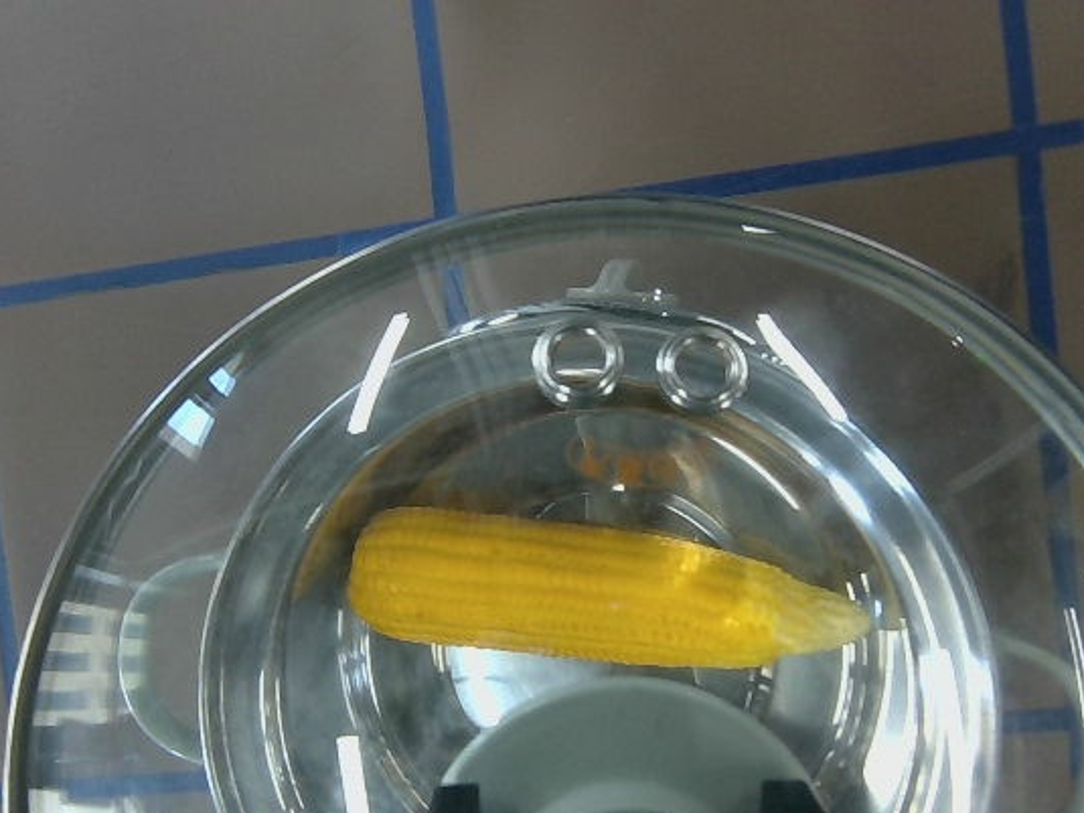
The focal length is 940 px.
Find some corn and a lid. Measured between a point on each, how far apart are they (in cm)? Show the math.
Corn: pixel (438, 576), depth ≈ 24.3 cm
Lid: pixel (750, 384), depth ≈ 22.8 cm
Difference in the image plane ≈ 9.2 cm
Depth difference = 24.3 − 22.8 = 1.5 cm
Distance = √(difference in the image plane² + depth difference²) = √(9.2² + 1.5²) = 9.3 cm
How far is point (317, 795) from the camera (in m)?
0.243
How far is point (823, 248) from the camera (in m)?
0.194
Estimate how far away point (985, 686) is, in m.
0.241
